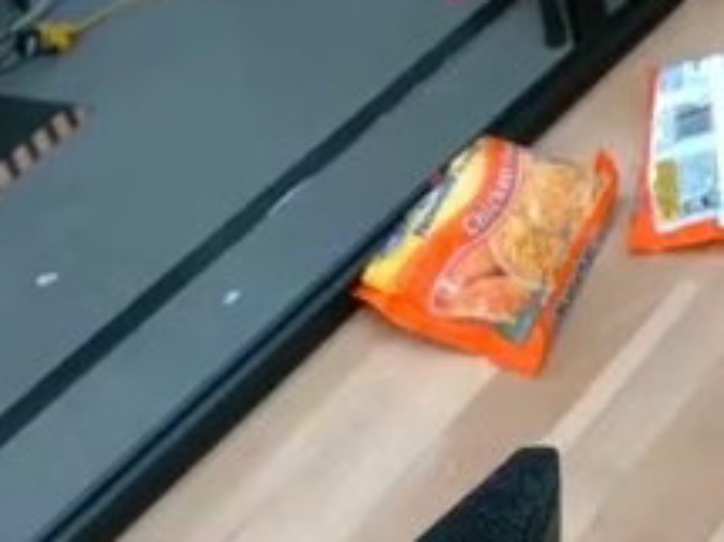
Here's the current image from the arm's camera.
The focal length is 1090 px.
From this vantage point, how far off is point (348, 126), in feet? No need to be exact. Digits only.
8

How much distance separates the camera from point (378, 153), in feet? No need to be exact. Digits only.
7

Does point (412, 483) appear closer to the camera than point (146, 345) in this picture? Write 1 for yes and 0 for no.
1

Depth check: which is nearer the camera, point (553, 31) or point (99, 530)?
point (99, 530)

